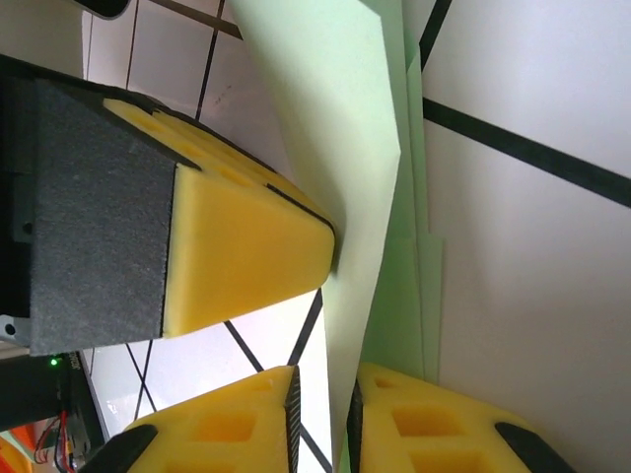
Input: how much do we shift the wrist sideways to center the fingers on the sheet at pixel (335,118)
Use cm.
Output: Right: 0.3 centimeters
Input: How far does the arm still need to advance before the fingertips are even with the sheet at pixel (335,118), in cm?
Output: About 3.5 centimeters
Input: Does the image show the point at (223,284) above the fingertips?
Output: Yes
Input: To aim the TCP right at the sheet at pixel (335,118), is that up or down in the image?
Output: Up
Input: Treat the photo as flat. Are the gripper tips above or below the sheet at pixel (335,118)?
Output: Below
